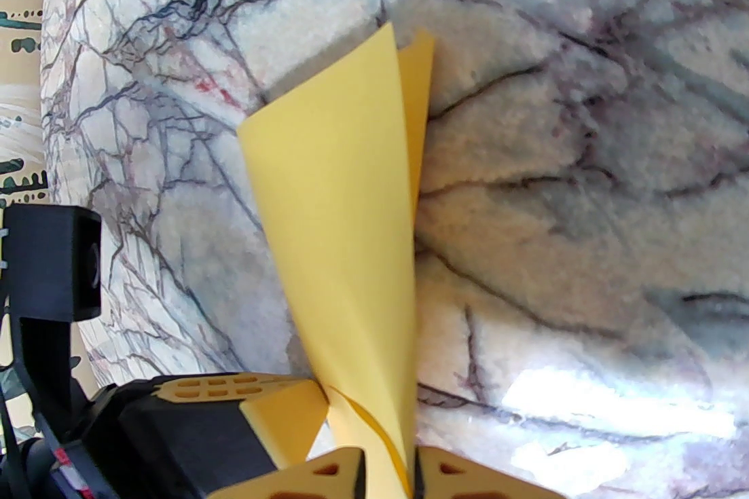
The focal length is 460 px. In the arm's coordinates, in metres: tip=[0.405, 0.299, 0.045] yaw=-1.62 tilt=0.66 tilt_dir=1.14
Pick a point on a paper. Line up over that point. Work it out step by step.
Paper: at (339, 231)
Where the gripper would land: (486, 347)
Gap right in the picture ~ -0.046 m
Gap up in the picture ~ 0.028 m
Picture right, in the arm's axes = (cos(yaw), sin(yaw)) = (cos(-1.62), sin(-1.62)) = (-0.049, -0.999)
Picture up, in the arm's axes = (-sin(yaw), cos(yaw)) = (0.999, -0.049)
Move = gap right * picture right + gap up * picture up = -0.046 * (-0.049, -0.999) + 0.028 * (0.999, -0.049) = (0.030, 0.045) m
Goal = tip + move = (0.405, 0.299) + (0.030, 0.045) = (0.435, 0.344) m
Length of the move = sqrt(0.030**2 + 0.045**2) = 0.054 m
Lined up already (within 0.02 m)? 0.054 >= 0.02, so no
